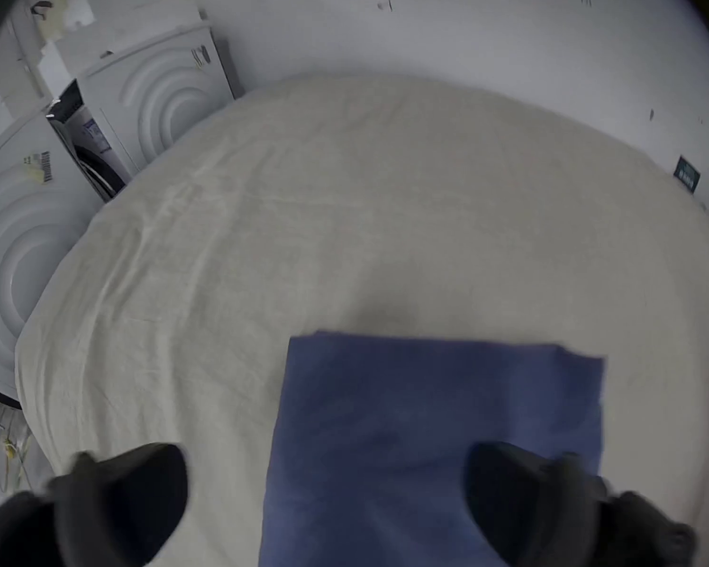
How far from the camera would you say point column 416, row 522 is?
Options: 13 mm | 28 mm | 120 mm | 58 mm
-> 120 mm
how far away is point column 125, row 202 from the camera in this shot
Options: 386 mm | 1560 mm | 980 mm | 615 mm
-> 386 mm
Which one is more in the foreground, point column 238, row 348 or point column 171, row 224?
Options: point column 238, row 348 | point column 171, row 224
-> point column 238, row 348
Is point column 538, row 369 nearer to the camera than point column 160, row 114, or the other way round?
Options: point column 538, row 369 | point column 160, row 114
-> point column 538, row 369
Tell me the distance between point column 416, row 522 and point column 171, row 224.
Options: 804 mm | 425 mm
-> 425 mm
